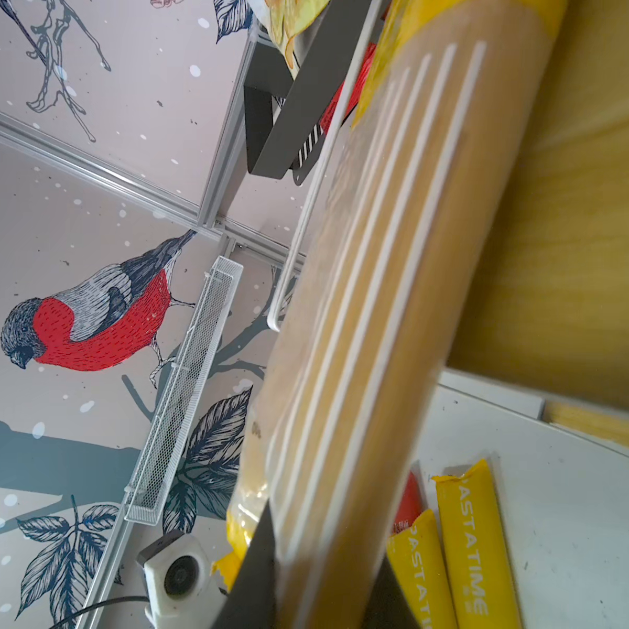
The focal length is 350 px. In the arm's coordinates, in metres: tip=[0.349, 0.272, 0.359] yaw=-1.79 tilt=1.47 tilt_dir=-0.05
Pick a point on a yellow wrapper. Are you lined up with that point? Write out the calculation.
Yellow wrapper: at (480, 575)
Going straight down, the gripper lands: right of the image
Error right in the image ≈ -0.199 m
Error up in the image ≈ 0.084 m
Image right, in the arm's axes = (cos(yaw), sin(yaw)) = (cos(-1.79), sin(-1.79)) = (-0.217, -0.976)
Image up, in the arm's axes = (-sin(yaw), cos(yaw)) = (0.976, -0.217)
Move = error right · image right + error up · image up = -0.199 · (-0.217, -0.976) + 0.084 · (0.976, -0.217) = (0.125, 0.176) m
New position = tip + move = (0.349, 0.272) + (0.125, 0.176) = (0.474, 0.448) m
Length of the move = √(0.125² + 0.176²) = 0.216 m
Lined up (within 0.02 m)? 0.216 ≥ 0.02, so no
